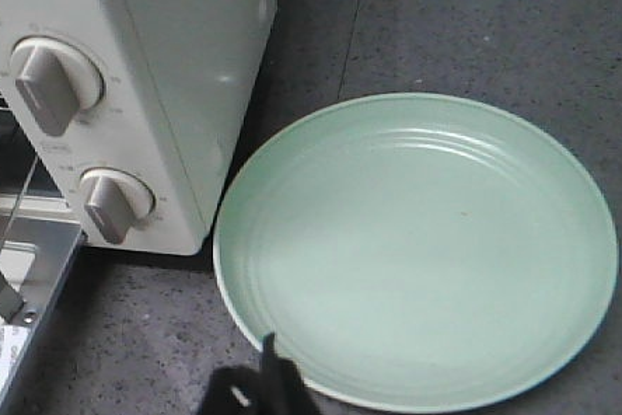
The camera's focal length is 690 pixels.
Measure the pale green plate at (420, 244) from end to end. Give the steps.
Actual span ≈ 19.2 cm
Edge pixels: (215, 253), (617, 253)
Apparent span = 617 − 215 = 402 px
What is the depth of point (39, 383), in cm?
36.2
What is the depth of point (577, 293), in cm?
32.6
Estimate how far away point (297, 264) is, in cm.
37.5
